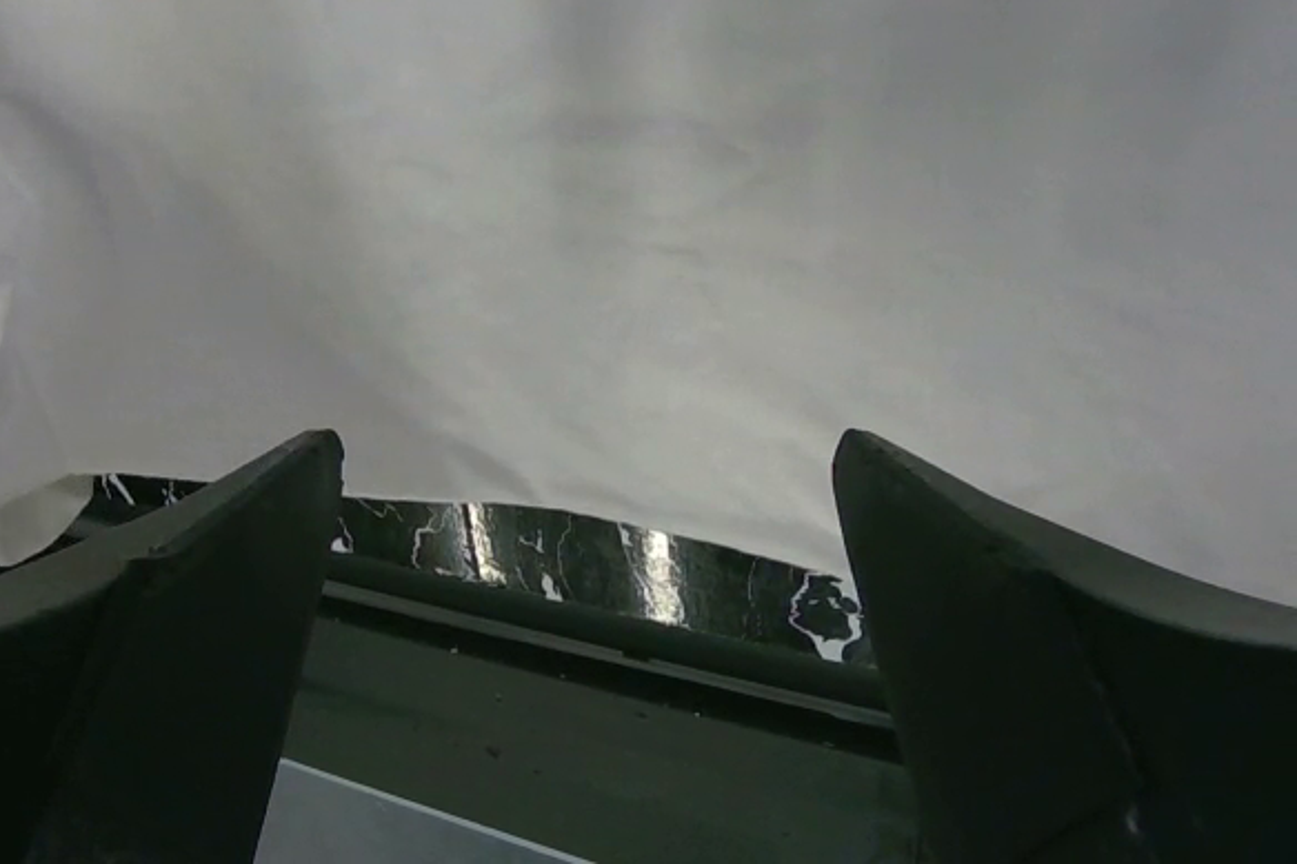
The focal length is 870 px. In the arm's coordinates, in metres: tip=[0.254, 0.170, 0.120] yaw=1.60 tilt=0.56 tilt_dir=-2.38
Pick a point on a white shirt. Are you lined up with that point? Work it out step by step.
White shirt: pixel (587, 132)
Where the gripper would land: (742, 246)
Error right in the picture: about -0.045 m
Error up in the picture: about 0.028 m
Picture right, in the arm's axes = (cos(yaw), sin(yaw)) = (cos(1.60), sin(1.60)) = (-0.029, 1.000)
Picture up, in the arm's axes = (-sin(yaw), cos(yaw)) = (-1.000, -0.029)
Move = error right * picture right + error up * picture up = -0.045 * (-0.029, 1.000) + 0.028 * (-1.000, -0.029) = (-0.027, -0.046) m
Target = tip + move = (0.254, 0.170) + (-0.027, -0.046) = (0.227, 0.124) m
Length of the move = sqrt((-0.027)^2 + (-0.046)^2) = 0.053 m
Lined up (within 0.02 m)? 0.053 >= 0.02, so no
